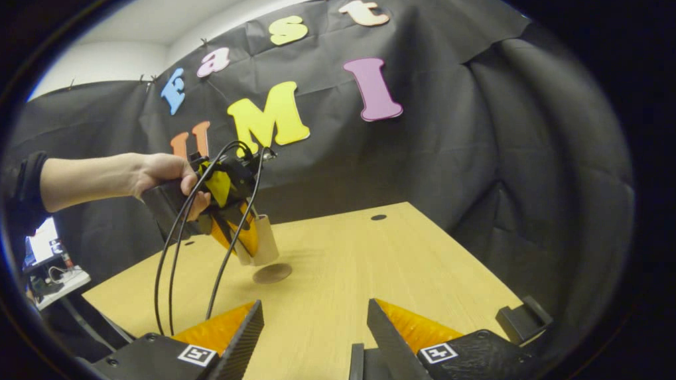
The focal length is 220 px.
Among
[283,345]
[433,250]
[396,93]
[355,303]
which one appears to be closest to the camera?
[283,345]

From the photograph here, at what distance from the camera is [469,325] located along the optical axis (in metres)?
0.161

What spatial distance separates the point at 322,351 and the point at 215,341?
0.167 metres

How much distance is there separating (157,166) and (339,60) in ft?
2.676

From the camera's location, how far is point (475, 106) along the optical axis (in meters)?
0.635

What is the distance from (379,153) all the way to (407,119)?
0.609 feet

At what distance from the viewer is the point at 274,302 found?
0.289 meters

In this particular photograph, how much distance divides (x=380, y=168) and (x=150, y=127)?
1531 millimetres

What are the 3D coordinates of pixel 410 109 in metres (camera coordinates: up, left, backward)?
(0.341, -0.273, -0.704)

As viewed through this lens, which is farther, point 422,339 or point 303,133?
point 303,133

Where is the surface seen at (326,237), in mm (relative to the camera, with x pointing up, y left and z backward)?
(-149, 32, -572)

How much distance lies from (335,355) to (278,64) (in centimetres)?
111.3

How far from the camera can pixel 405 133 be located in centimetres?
72.7

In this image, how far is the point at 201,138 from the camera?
0.896 meters

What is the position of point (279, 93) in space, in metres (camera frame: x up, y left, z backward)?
(0.477, 0.234, -0.802)

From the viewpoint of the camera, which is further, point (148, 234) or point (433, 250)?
point (148, 234)

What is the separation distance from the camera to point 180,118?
931mm

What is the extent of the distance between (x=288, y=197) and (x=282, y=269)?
1.493 feet

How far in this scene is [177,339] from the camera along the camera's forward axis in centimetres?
5.8

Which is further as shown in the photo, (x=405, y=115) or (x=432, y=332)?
(x=405, y=115)

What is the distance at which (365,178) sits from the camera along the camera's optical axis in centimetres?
78.6

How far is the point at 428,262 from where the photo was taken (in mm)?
338

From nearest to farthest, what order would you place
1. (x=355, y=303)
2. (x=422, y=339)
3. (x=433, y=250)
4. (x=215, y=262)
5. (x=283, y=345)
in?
1. (x=422, y=339)
2. (x=283, y=345)
3. (x=355, y=303)
4. (x=433, y=250)
5. (x=215, y=262)
